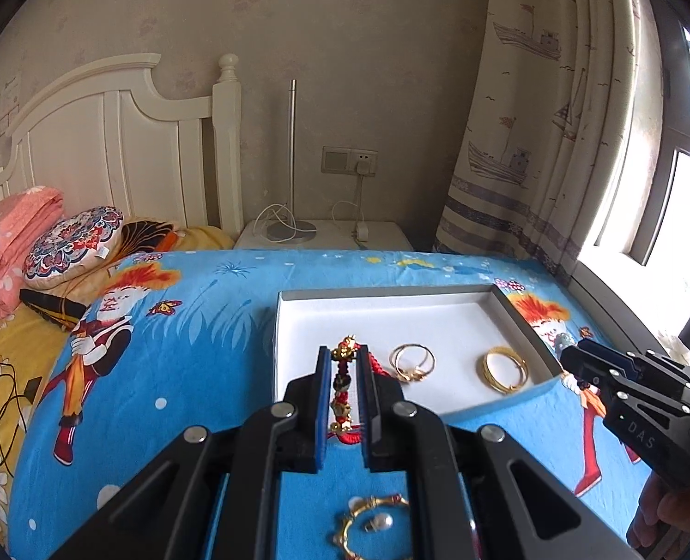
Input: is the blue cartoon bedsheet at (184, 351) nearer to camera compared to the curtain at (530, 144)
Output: Yes
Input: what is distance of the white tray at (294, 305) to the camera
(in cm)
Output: 32.0 centimetres
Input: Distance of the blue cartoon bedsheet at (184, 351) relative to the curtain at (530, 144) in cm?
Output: 78.8 centimetres
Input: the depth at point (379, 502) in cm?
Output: 15.7 centimetres
